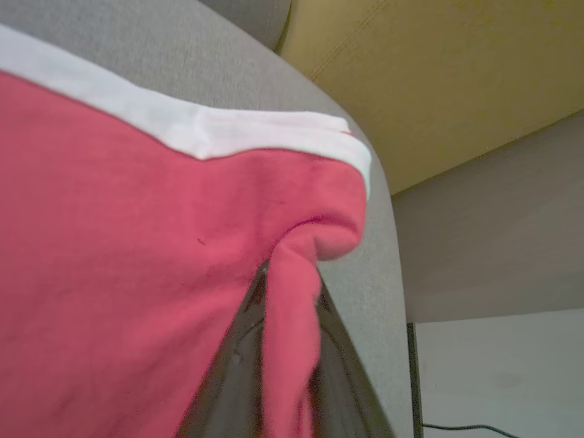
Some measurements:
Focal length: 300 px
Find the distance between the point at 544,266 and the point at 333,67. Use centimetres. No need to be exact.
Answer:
35 cm
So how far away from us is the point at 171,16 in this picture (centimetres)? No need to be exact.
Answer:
20 cm
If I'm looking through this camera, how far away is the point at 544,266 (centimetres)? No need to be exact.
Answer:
37 cm
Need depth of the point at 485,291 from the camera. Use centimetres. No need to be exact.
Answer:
44 cm
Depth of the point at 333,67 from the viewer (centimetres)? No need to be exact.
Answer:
35 cm
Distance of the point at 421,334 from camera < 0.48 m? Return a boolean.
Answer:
False
